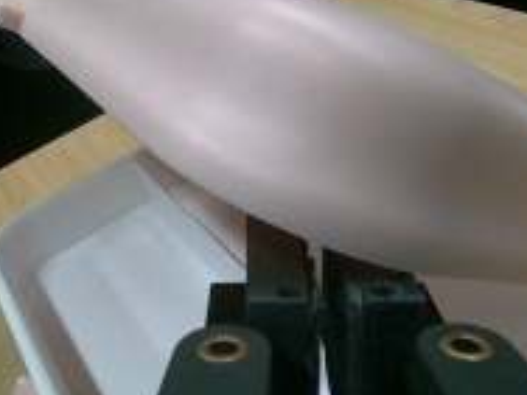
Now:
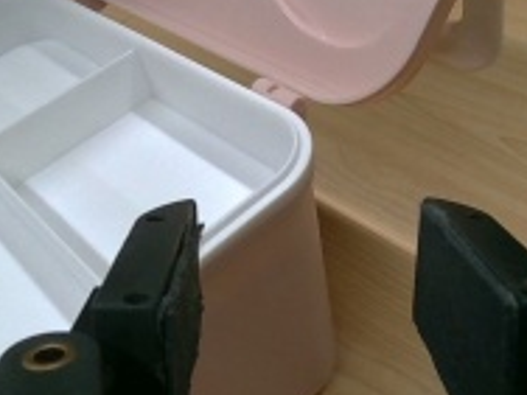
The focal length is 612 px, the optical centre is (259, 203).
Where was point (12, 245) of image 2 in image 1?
hidden
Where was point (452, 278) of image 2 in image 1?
on the gripper
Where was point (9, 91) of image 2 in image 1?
hidden
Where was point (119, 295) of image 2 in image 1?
on the gripper
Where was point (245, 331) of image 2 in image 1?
out of view
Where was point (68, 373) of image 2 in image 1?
on the gripper
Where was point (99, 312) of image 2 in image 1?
on the gripper
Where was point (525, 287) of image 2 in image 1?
on the gripper
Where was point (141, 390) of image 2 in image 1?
on the gripper
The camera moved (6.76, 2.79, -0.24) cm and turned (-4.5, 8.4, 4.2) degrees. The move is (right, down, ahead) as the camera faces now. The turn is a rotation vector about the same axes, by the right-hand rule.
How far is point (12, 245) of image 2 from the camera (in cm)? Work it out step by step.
Match in image 1: hidden, so can't triangulate
Depth by eye ≈ 21.4 cm
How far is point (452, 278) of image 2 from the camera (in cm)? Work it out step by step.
Match in image 1: it moves with the camera, so can't triangulate
Depth by eye ≈ 8.7 cm
